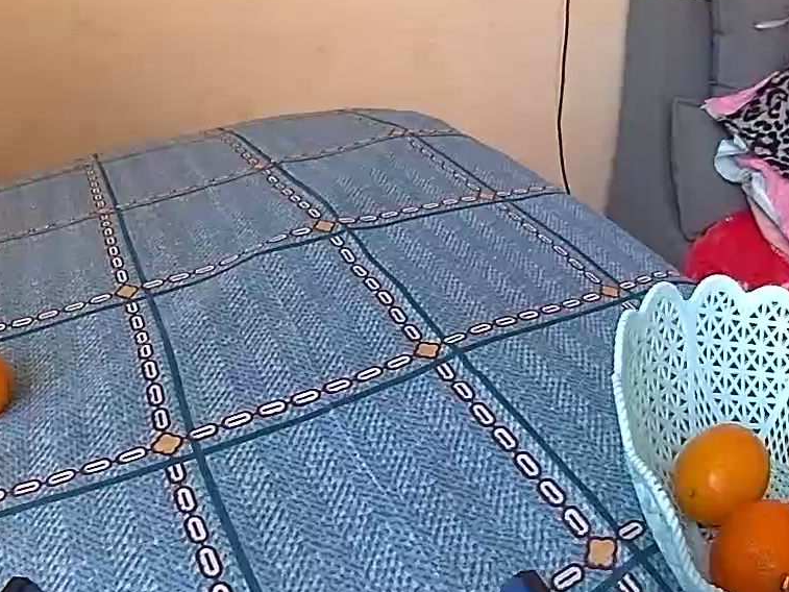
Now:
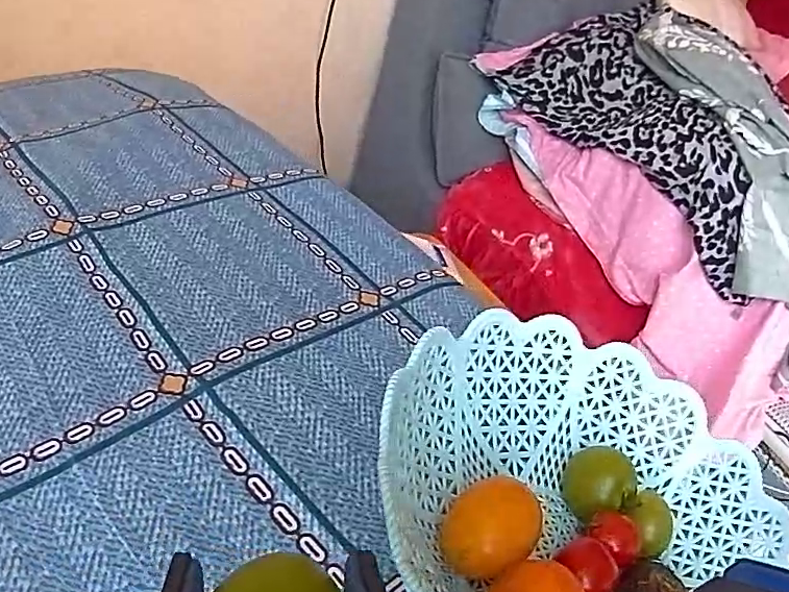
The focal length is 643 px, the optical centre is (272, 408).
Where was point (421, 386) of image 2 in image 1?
[653, 337]
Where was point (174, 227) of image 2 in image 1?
[428, 229]
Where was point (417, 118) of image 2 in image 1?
[657, 169]
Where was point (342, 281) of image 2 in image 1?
[584, 276]
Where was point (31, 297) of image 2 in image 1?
[296, 280]
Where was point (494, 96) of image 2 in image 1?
[727, 142]
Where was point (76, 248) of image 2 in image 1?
[338, 243]
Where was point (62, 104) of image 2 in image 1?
[317, 134]
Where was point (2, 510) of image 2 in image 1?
[258, 443]
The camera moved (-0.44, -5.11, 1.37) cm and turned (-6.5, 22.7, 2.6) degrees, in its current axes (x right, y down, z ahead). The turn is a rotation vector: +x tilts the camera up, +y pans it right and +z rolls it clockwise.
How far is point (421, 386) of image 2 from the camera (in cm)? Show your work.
In image 1: (653, 337)
Lens distortion: too large to triangulate
Estimated depth ≈ 24.0 cm
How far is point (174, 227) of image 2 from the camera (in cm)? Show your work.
In image 1: (428, 229)
Lens distortion: too large to triangulate
Estimated depth ≈ 35.9 cm
